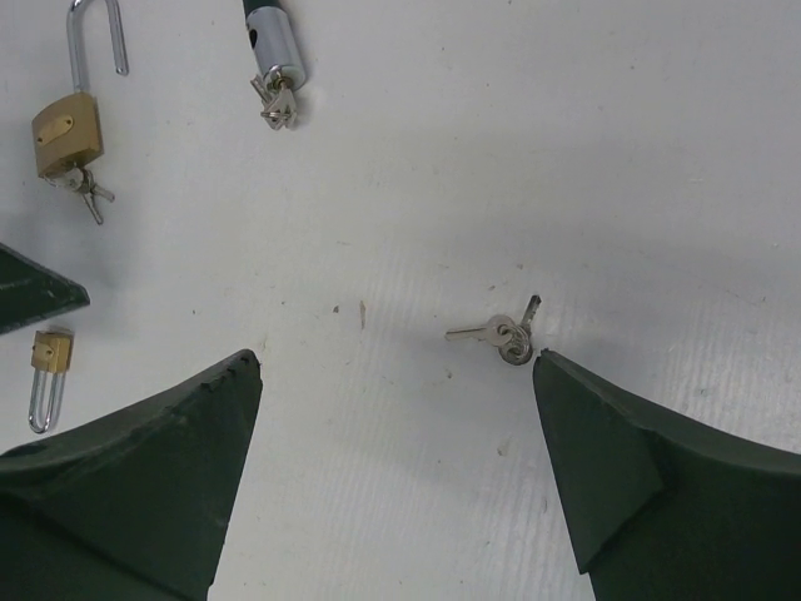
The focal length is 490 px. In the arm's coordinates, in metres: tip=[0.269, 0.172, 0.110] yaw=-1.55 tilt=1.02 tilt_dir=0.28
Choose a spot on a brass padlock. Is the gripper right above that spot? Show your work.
Brass padlock: pixel (68, 143)
Going straight down, the gripper lands at: (475, 355)
Error right in the picture ~ -0.285 m
Error up in the picture ~ 0.146 m
Picture right, in the arm's axes = (cos(yaw), sin(yaw)) = (cos(-1.55), sin(-1.55)) = (0.021, -1.000)
Picture up, in the arm's axes = (-sin(yaw), cos(yaw)) = (1.000, 0.021)
Move = error right * picture right + error up * picture up = -0.285 * (0.021, -1.000) + 0.146 * (1.000, 0.021) = (0.140, 0.288) m
New position = tip + move = (0.269, 0.172) + (0.140, 0.288) = (0.409, 0.460) m
Length of the move = sqrt(0.140**2 + 0.288**2) = 0.320 m
Lined up (within 0.02 m)? 0.320 >= 0.02, so no
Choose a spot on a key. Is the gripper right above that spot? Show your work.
Key: pixel (496, 332)
Going straight down, the gripper lands at: (475, 355)
Error right in the picture ~ 0.011 m
Error up in the picture ~ 0.011 m
Picture right, in the arm's axes = (cos(yaw), sin(yaw)) = (cos(-1.55), sin(-1.55)) = (0.021, -1.000)
Picture up, in the arm's axes = (-sin(yaw), cos(yaw)) = (1.000, 0.021)
Move = error right * picture right + error up * picture up = 0.011 * (0.021, -1.000) + 0.011 * (1.000, 0.021) = (0.011, -0.011) m
New position = tip + move = (0.269, 0.172) + (0.011, -0.011) = (0.280, 0.161) m
Length of the move = sqrt(0.011**2 + (-0.011)**2) = 0.016 m
Lined up (within 0.02 m)? 0.016 < 0.02, so yes
